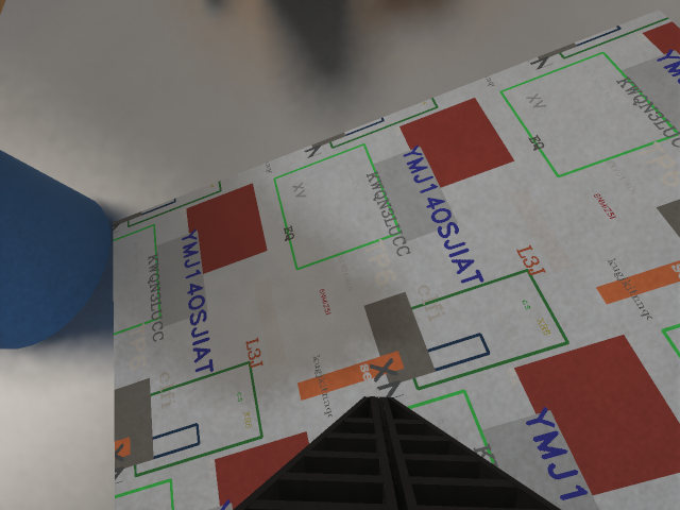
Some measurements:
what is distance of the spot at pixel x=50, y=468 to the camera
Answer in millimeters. Approx. 140 mm.
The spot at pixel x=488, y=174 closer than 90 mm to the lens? No.
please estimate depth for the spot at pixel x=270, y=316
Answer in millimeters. Approx. 142 mm.
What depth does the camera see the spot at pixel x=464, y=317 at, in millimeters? Approx. 125 mm.
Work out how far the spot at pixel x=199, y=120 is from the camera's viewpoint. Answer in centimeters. Approx. 19.3 cm.
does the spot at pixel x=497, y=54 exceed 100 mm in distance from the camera Yes.
